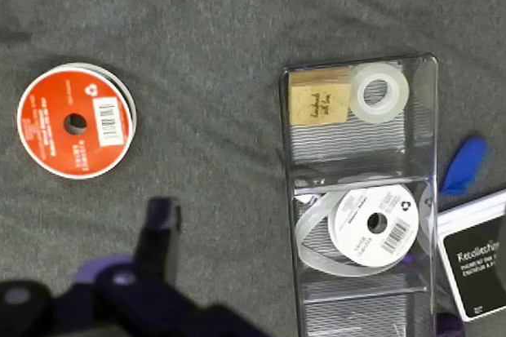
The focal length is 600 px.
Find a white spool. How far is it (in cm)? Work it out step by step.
Position in the image: (376, 113)
Endpoints: (379, 63), (379, 122)
Size in the image = 122 - 63 = 59 px
Physical size ≈ 5.3 cm
Distance from the camera = focal length · physical size / size in the image = 600 · 5.3 / 59 = 53.9 cm
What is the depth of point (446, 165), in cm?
56.5
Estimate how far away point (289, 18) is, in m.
0.514
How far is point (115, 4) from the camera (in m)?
0.506
